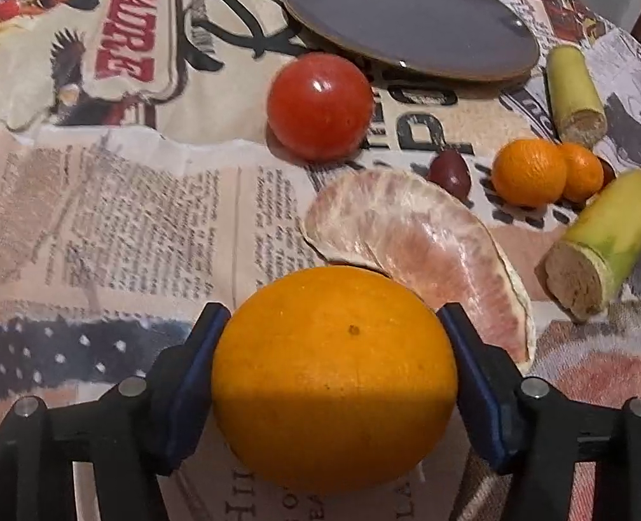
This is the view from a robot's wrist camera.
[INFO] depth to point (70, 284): 0.125 meters
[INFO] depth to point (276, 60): 0.204 meters
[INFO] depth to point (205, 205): 0.157 meters
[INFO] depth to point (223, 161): 0.171 meters
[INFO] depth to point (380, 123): 0.194 meters
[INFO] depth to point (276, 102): 0.156 meters
